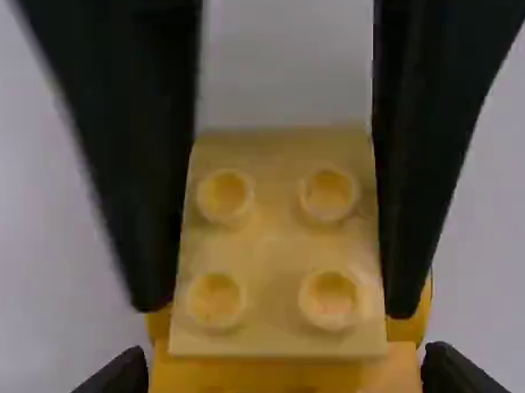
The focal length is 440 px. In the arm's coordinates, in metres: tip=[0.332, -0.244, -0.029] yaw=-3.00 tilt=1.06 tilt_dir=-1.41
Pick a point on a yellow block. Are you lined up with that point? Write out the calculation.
Yellow block: at (279, 273)
Going straight down, the gripper lands at: (287, 369)
Offset right in the picture ≈ -0.001 m
Offset up in the picture ≈ 0.009 m
Picture right, in the arm's axes = (cos(yaw), sin(yaw)) = (cos(-3.00), sin(-3.00)) = (-0.990, -0.141)
Picture up, in the arm's axes = (-sin(yaw), cos(yaw)) = (0.141, -0.990)
Move = offset right × picture right + offset up × picture up = -0.001 × (-0.990, -0.141) + 0.009 × (0.141, -0.990) = (0.002, -0.009) m
Goal = tip + move = (0.332, -0.244) + (0.002, -0.009) = (0.334, -0.253) m
Distance to move = √(0.002² + (-0.009)²) = 0.009 m
Lined up (within 0.02 m)? 0.009 < 0.02, so yes
